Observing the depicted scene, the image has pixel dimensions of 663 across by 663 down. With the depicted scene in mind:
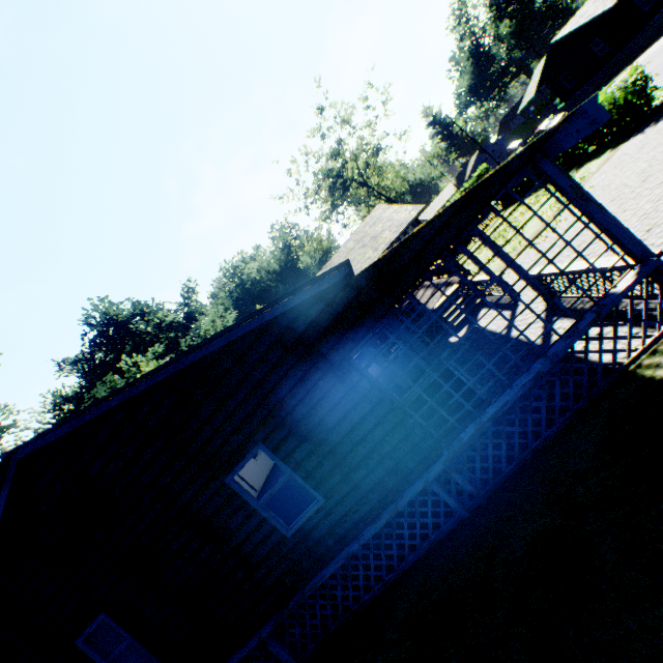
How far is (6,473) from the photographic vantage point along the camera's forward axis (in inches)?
233

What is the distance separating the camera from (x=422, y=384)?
6.13 metres

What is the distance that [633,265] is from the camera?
514 centimetres

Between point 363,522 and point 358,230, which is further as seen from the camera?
point 358,230

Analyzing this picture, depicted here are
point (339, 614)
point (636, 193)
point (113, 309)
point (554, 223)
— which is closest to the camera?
point (339, 614)

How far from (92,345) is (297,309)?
48.2m

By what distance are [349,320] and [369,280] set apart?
677 mm

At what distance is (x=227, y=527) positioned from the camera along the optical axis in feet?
20.4

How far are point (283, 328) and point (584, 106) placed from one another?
17.5 ft

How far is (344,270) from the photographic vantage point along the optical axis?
4973 mm

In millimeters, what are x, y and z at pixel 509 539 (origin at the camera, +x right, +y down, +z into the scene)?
(2594, 3032, 4840)

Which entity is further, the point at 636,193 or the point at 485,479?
the point at 636,193

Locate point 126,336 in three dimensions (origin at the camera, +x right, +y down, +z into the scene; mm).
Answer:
(-27503, 627, 44562)

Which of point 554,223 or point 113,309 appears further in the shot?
point 113,309

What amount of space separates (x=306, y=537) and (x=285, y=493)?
7.13m

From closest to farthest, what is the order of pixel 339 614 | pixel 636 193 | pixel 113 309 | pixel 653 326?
pixel 653 326, pixel 339 614, pixel 636 193, pixel 113 309

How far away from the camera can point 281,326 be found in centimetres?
569

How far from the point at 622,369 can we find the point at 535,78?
2144 inches

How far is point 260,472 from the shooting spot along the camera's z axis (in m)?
18.5

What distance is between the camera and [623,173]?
456 inches

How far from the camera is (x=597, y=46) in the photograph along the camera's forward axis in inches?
1502

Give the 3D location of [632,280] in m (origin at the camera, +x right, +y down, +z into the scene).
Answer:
(4.56, -0.78, 5.02)

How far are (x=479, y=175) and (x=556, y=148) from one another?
66.5 metres
